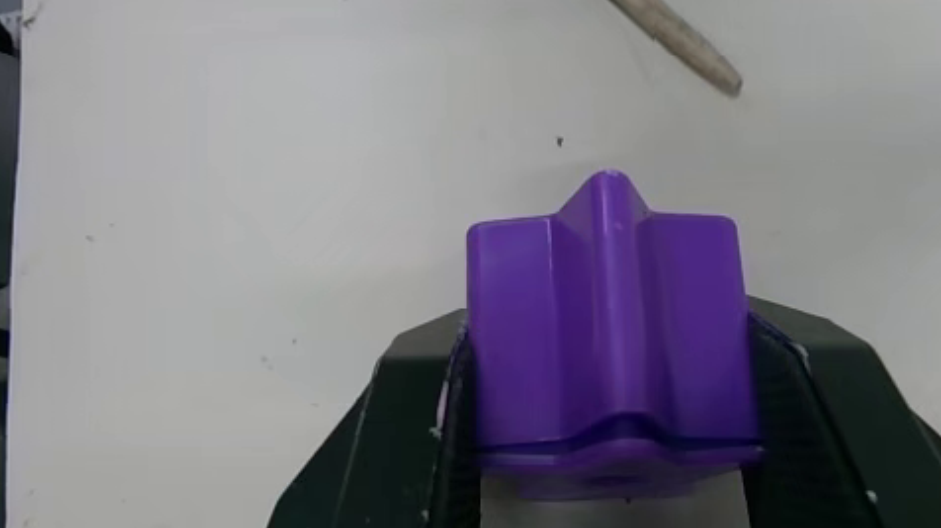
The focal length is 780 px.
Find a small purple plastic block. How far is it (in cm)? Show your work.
Position in the image: (603, 305)
Endpoints: (472, 344), (746, 326)
Size in the image = sqrt((746 - 472)^2 + (344 - 326)^2) = 275 px
Real size ≈ 3.0 cm
Depth = focal length * real size / size in the image = 780 * 3.0 / 275 = 8.5 cm
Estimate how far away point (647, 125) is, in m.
0.126
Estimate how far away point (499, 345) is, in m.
0.084
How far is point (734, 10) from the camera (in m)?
0.136
